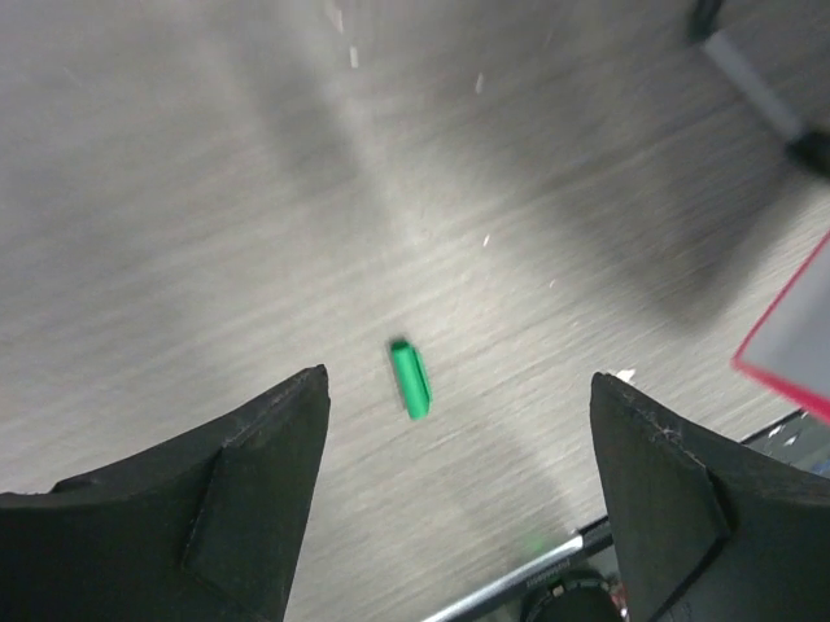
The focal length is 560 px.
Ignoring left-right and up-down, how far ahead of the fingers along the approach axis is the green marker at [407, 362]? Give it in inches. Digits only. 3.3
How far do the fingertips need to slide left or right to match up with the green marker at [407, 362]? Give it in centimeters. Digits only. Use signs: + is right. -2.7
